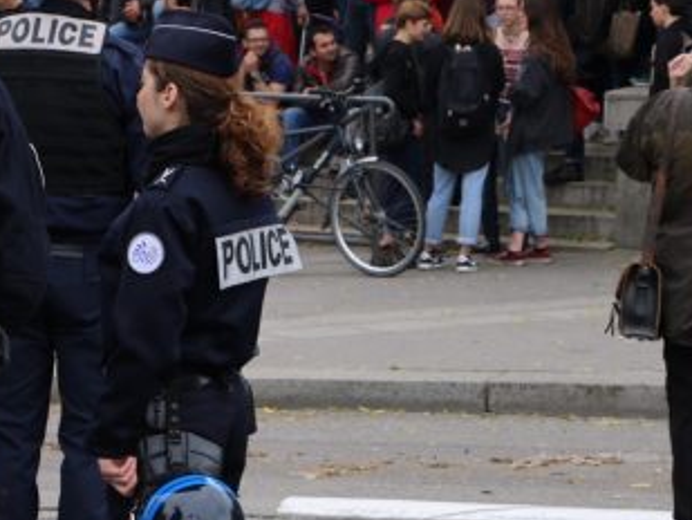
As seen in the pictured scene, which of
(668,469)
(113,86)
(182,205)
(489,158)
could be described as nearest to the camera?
(182,205)

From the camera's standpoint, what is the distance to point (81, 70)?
821cm

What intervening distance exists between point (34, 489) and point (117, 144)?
102 centimetres

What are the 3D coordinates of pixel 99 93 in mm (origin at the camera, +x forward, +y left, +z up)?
(8217, 693, 470)

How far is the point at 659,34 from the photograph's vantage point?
56.9 ft

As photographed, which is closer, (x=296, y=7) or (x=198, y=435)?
(x=198, y=435)

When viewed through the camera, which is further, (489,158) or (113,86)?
(489,158)

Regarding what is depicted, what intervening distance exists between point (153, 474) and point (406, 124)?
38.2 ft

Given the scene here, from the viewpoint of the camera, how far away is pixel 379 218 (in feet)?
57.3

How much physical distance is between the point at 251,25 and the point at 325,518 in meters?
9.82

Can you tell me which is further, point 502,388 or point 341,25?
point 341,25

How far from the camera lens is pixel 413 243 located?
17573mm

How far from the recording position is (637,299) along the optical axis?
31.2ft

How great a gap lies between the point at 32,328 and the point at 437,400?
17.9 ft

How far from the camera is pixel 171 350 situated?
6396 millimetres

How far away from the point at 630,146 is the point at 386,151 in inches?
338

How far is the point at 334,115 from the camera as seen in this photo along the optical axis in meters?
18.2

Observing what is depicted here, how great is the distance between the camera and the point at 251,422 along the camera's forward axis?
22.1 ft

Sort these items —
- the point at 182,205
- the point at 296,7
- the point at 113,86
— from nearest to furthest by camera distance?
the point at 182,205 → the point at 113,86 → the point at 296,7

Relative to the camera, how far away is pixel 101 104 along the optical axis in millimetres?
8217

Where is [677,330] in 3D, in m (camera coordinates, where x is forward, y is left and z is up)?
(9.53, -1.07, -0.23)

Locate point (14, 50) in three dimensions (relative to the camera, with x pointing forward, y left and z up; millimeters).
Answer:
(8251, 938, 593)

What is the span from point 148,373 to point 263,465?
18.3 feet
